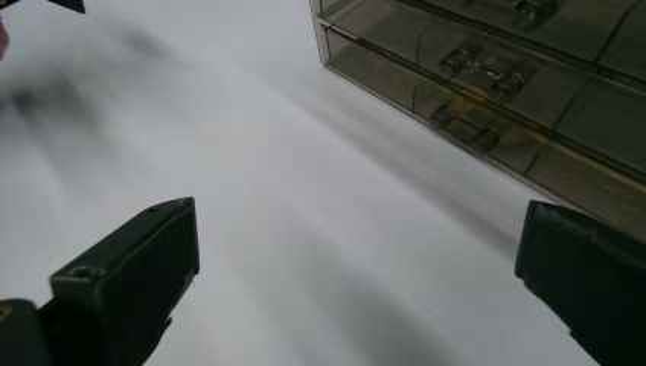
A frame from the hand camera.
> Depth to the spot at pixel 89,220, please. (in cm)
Approximately 20.8 cm
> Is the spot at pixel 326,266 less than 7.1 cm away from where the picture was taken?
Nope
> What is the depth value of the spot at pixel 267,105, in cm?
Approximately 23.3 cm
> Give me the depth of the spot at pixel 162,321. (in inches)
Approximately 2.8 in
